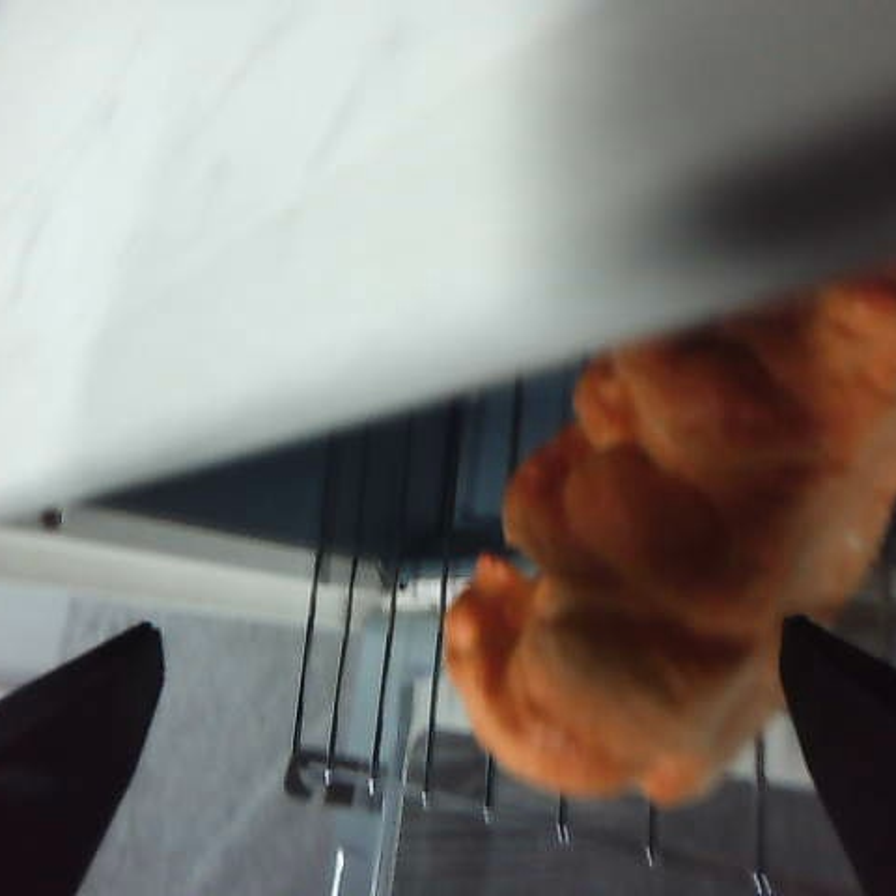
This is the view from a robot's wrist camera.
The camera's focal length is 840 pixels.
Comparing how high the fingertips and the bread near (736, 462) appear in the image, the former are lower.
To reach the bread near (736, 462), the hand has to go right.
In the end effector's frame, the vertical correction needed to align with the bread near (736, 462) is 1.0 in up.
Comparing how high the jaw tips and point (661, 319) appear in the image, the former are lower.
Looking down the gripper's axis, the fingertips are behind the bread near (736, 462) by 0.4 in.
